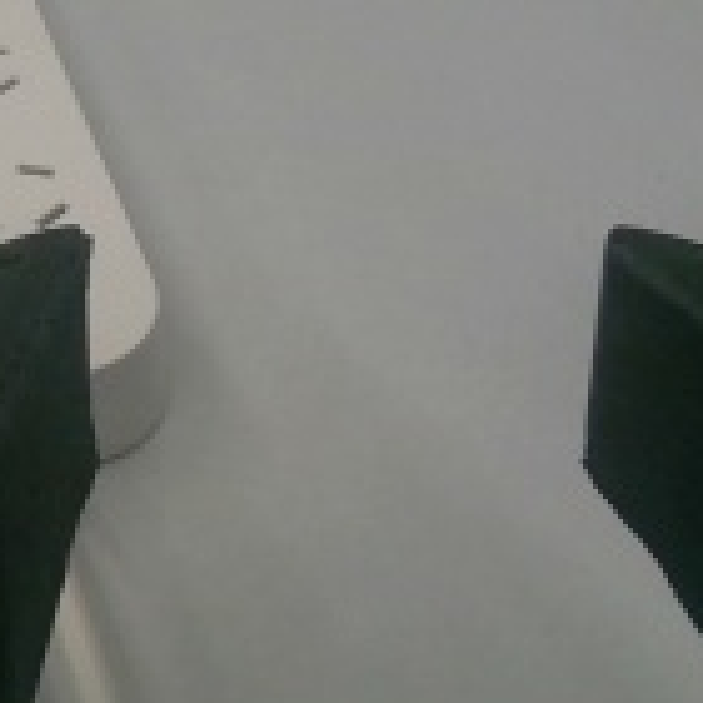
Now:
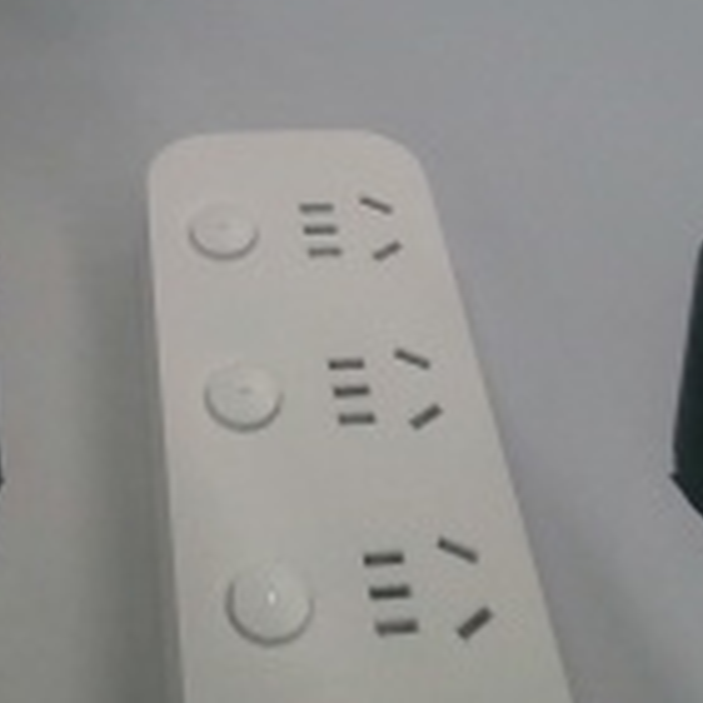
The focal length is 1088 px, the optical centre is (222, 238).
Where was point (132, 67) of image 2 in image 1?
out of view
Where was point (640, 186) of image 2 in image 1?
out of view
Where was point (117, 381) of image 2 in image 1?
out of view
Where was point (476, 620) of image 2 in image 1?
[5, 84]
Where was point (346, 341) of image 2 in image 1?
out of view
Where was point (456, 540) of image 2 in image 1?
out of view
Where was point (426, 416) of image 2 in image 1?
out of view
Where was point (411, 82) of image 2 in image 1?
out of view
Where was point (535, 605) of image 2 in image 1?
[55, 69]
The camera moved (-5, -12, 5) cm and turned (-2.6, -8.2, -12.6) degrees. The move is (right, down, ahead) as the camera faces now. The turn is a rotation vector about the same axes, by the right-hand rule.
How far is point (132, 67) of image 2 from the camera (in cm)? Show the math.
In image 1: out of view, so can't triangulate
Estimated depth: about 32.5 cm
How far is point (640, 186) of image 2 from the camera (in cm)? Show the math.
In image 1: out of view, so can't triangulate
Estimated depth: about 31.1 cm
